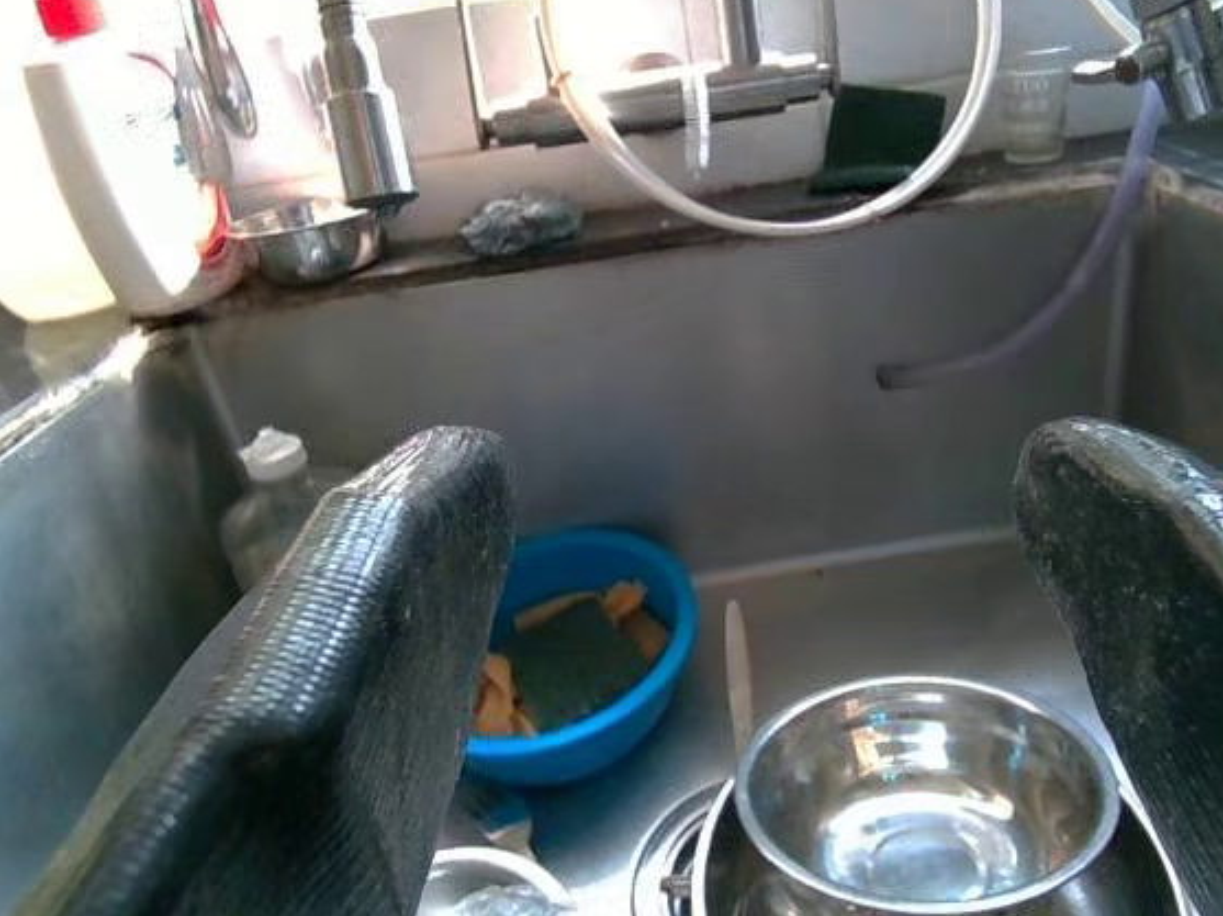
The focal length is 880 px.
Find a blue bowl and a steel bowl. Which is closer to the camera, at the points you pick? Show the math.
Blue bowl: pixel (580, 559), depth ≈ 52.2 cm
Steel bowl: pixel (903, 798), depth ≈ 38.6 cm
Depths: 38.6 < 52.2
Answer: steel bowl
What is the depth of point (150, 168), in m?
0.432
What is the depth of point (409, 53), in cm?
47.8
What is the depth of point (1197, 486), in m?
0.072
